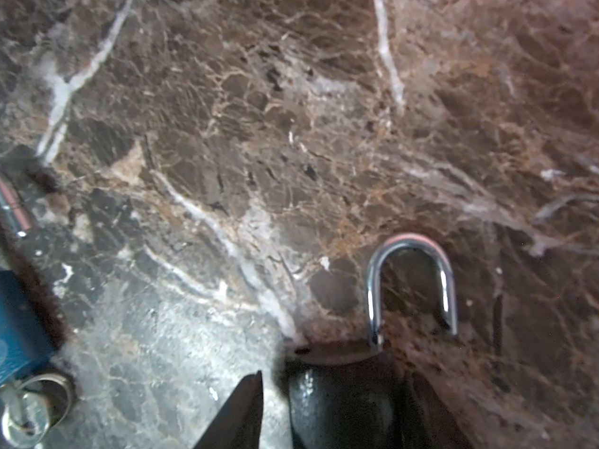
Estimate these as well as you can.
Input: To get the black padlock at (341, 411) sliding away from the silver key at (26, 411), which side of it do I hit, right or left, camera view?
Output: left
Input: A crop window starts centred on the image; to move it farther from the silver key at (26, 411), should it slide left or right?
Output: right
